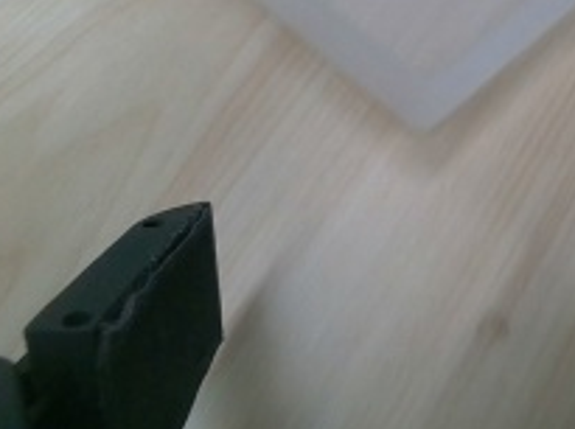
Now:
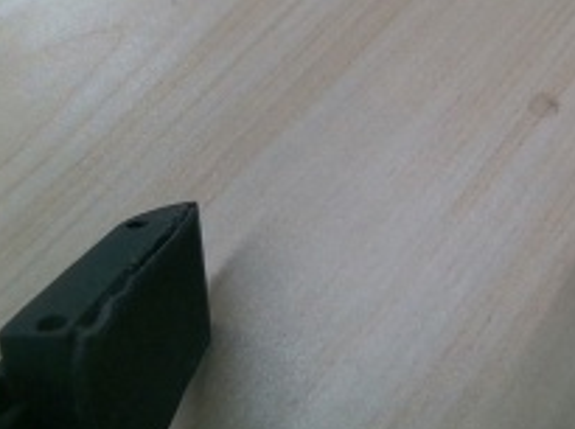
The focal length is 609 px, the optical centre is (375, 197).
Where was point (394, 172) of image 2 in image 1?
out of view
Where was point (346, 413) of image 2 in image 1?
out of view
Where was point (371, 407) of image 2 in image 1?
out of view
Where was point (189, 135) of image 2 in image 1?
hidden
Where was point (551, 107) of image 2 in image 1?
[499, 329]
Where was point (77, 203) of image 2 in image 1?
out of view
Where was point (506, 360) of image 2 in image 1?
out of view
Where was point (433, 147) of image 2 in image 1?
[370, 394]
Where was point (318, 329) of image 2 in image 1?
out of view
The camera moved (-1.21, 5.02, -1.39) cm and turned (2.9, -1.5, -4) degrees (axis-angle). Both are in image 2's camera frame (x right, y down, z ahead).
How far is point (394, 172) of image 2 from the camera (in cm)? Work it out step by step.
In image 1: out of view, so can't triangulate
Estimated depth ≈ 11.7 cm
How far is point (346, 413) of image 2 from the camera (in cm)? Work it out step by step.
In image 1: out of view, so can't triangulate
Estimated depth ≈ 9.6 cm
